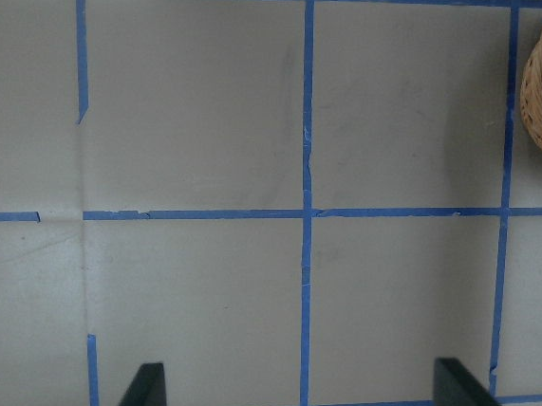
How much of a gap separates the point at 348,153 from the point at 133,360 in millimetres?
343

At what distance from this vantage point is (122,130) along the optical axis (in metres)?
0.48

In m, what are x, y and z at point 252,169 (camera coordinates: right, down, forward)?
(-0.020, -0.038, 0.493)

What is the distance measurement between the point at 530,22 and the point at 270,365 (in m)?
0.49

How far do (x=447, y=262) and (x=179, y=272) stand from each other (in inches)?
12.38

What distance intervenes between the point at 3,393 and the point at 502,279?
1.969 ft

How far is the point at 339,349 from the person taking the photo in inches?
20.66

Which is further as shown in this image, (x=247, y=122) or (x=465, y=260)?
(x=465, y=260)

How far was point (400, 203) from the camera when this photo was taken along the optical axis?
1.686 ft

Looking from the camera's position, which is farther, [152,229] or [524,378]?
[524,378]

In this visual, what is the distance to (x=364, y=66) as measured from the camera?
0.49 m

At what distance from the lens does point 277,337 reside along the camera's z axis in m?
0.52

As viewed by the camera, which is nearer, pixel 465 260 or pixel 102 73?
pixel 102 73

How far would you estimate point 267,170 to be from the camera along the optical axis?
49.5 centimetres

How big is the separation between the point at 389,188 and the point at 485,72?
0.557 ft

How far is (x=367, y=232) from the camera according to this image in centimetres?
51.4

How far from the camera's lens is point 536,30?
20.00 inches

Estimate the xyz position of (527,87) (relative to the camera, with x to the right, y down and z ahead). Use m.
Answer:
(0.276, -0.124, 0.481)

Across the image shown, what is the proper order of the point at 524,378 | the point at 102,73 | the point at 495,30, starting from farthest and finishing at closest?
the point at 524,378, the point at 495,30, the point at 102,73

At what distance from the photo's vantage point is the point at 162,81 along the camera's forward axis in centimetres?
47.4

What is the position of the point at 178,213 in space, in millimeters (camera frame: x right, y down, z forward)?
(-103, 12, 490)

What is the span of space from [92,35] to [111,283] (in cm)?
26.7

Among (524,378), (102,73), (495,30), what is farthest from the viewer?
(524,378)
